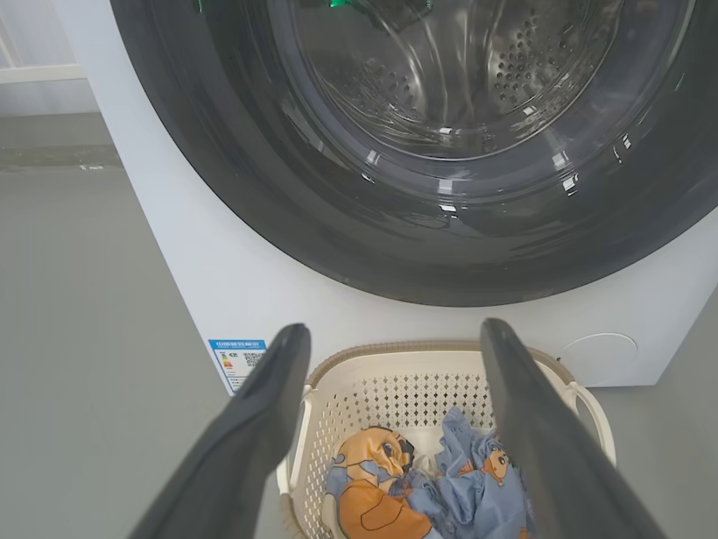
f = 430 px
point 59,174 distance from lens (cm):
113
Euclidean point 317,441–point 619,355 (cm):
37
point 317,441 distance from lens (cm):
46
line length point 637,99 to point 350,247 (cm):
26
